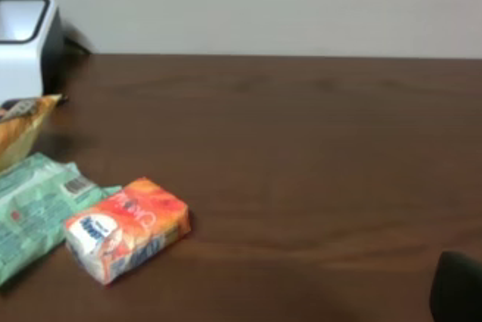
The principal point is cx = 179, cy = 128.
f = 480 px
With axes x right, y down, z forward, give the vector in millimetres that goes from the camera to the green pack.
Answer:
[-111, 56, 303]
